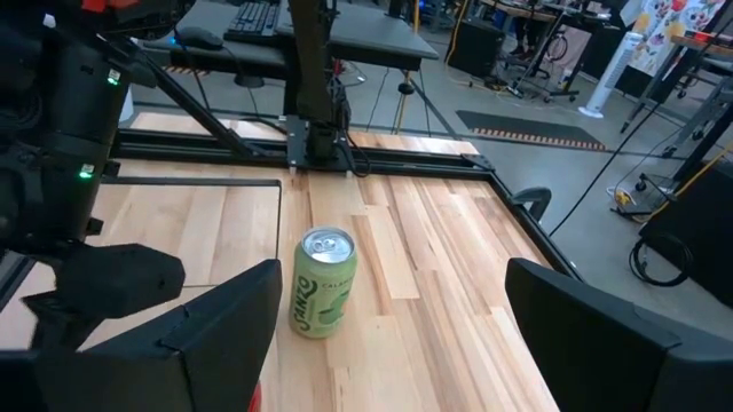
Prompt: I want to know how far the spot at pixel [644, 101] is from the camera. Give it in m. Answer in JSON.
Response: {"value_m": 3.90}

Prompt: I want to know how far the spot at pixel [497, 71] is from the camera. Give it in m. Answer in JSON.
Response: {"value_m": 4.80}

Prompt: I want to know how far the spot at pixel [117, 213] is from the camera. Give it in m. Answer in JSON.
Response: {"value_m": 0.52}

Prompt: I want to know how far the spot at pixel [427, 204] is from the camera. Give it in m. Answer in JSON.
Response: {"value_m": 0.69}

Prompt: I want to know how far the spot at pixel [601, 121] is from the camera. Give it in m. Answer in JSON.
Response: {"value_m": 4.20}

Prompt: I want to know how far the spot at pixel [332, 219] is from the camera. Give it in m. Answer in JSON.
Response: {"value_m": 0.60}

Prompt: Give the depth of the spot at pixel [480, 30] relative to the camera. Give it in m. Answer in JSON.
Response: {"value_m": 4.52}

Prompt: Determine the distance from the spot at pixel [480, 30] to the spot at pixel [117, 213]. Give it in m. Answer in JSON.
Response: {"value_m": 4.89}

